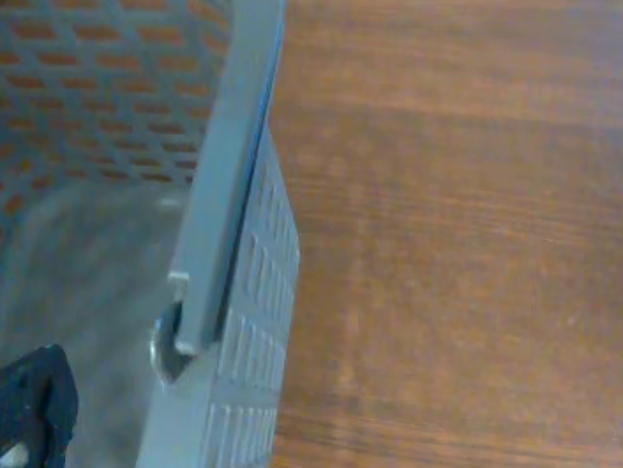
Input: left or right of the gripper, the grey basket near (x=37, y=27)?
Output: left
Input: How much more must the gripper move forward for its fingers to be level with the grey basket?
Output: approximately 0.265 m
